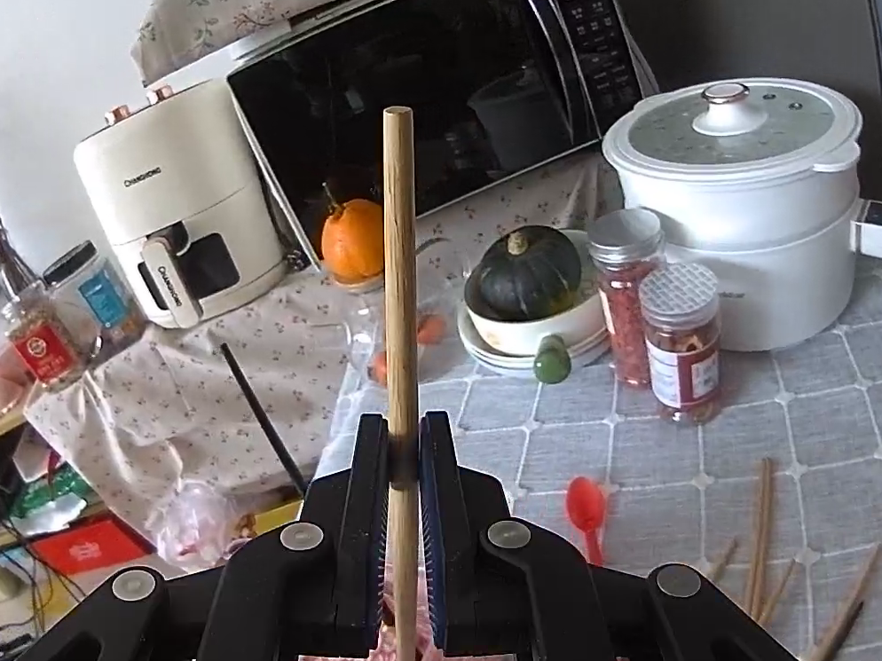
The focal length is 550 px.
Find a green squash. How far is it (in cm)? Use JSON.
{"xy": [528, 271], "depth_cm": 47.3}
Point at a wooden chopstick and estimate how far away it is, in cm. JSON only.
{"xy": [400, 224], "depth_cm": 10.9}
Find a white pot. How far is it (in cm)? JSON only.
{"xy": [745, 172], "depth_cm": 30.6}
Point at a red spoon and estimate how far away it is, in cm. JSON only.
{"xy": [582, 496], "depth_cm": 35.9}
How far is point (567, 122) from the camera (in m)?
0.599
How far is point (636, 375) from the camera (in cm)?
42.1
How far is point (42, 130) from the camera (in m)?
0.770
